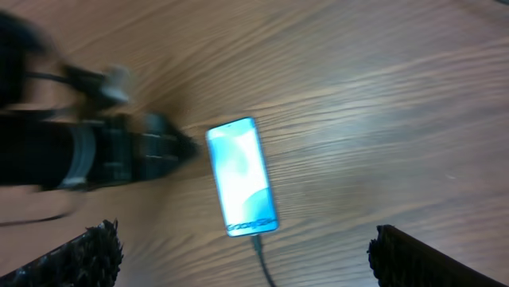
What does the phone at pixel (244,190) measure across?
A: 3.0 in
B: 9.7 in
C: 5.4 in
A
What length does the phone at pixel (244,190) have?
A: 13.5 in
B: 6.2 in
B
